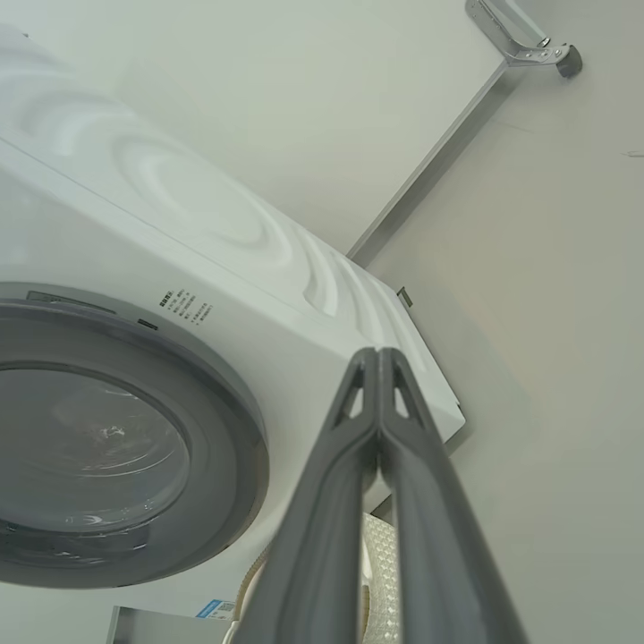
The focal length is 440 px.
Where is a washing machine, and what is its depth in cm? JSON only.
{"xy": [81, 327], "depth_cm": 42.7}
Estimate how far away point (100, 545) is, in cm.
62.5
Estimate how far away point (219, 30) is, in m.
0.849
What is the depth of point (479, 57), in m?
0.980
